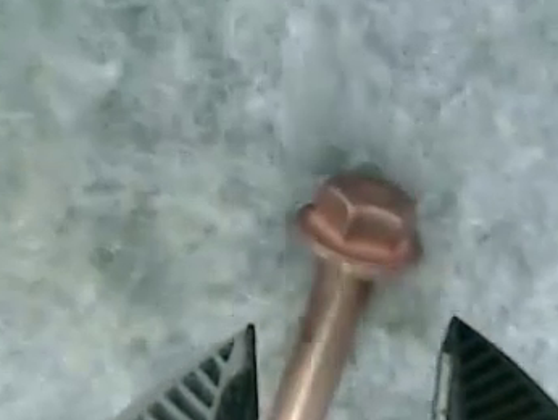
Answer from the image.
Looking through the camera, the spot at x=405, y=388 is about 13.3 cm away.
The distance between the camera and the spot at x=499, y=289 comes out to 12.5 cm.
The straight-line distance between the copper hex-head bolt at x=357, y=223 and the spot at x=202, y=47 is 3.6 cm.
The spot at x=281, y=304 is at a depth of 12.9 cm.
